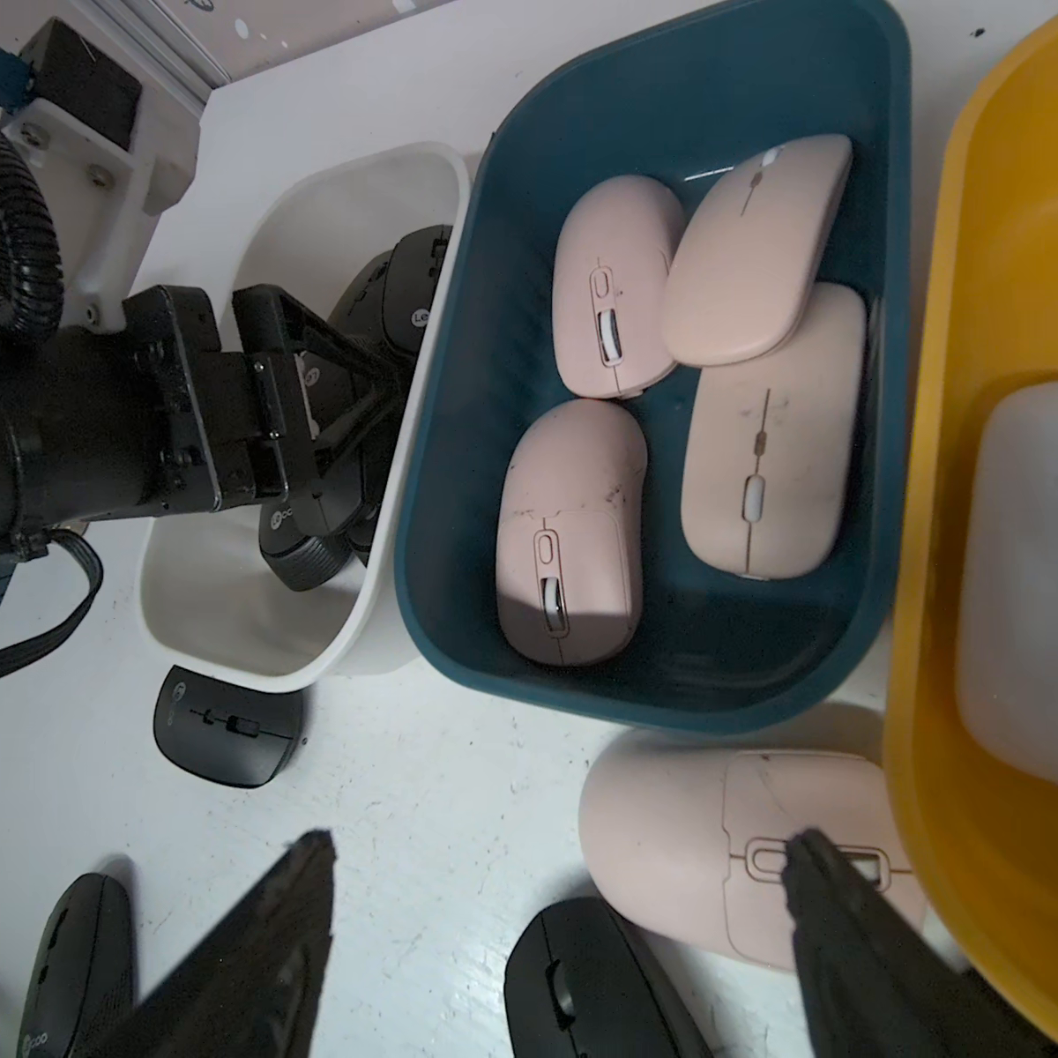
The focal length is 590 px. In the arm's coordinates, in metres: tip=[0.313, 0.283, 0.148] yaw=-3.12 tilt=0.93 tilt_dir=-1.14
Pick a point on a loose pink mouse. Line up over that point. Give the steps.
Loose pink mouse: pixel (691, 841)
Where the gripper would land: (714, 819)
Error right in the picture: about -0.007 m
Error up in the picture: about -0.006 m
Picture right, in the arm's axes = (cos(yaw), sin(yaw)) = (cos(-3.12), sin(-3.12)) = (-1.000, -0.022)
Picture up, in the arm's axes = (-sin(yaw), cos(yaw)) = (0.022, -1.000)
Move = error right * picture right + error up * picture up = -0.007 * (-1.000, -0.022) + (-0.006) * (0.022, -1.000) = (0.007, 0.006) m
Target = tip + move = (0.313, 0.283) + (0.007, 0.006) = (0.320, 0.289) m
Length of the move = sqrt(0.007^2 + 0.006^2) = 0.009 m
Lined up before the move (within 0.02 m)? 0.009 < 0.02, so yes
